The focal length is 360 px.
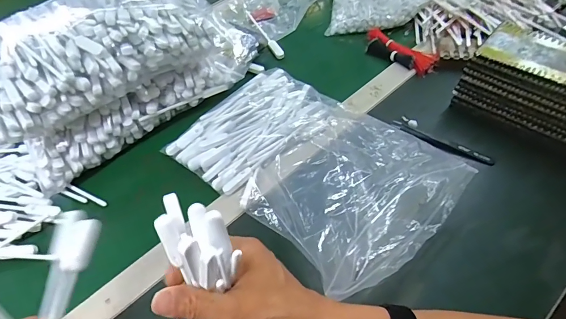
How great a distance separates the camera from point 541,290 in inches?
14.38

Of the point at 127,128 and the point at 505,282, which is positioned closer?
the point at 505,282

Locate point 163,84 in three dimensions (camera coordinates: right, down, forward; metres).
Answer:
(-0.170, -0.106, 0.519)

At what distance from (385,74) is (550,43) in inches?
8.27

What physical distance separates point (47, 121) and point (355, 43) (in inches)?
18.77

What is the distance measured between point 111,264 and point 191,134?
22.0 centimetres

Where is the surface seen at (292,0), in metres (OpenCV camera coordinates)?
(0.018, -0.313, 0.718)

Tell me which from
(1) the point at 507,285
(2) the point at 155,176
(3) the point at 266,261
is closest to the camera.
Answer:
(3) the point at 266,261

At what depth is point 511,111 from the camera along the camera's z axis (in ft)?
1.504

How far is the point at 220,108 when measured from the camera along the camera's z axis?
0.520 meters

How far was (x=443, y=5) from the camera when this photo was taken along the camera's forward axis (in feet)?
1.954

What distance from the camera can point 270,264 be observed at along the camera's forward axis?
294mm

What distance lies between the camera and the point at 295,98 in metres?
0.517

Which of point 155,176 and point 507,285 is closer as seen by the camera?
point 507,285

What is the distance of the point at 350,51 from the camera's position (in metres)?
0.627

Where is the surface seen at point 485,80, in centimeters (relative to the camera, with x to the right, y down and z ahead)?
(25.8, -10.1, 46.5)

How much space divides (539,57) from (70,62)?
0.558 meters

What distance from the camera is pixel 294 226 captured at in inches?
14.42

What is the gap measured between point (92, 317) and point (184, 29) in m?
0.346

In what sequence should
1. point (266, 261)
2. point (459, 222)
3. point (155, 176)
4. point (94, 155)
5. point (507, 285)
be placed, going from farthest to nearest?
point (155, 176) → point (94, 155) → point (459, 222) → point (507, 285) → point (266, 261)

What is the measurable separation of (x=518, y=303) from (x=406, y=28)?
18.37 inches

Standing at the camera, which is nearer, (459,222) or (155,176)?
(459,222)

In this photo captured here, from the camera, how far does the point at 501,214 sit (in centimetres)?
42.0
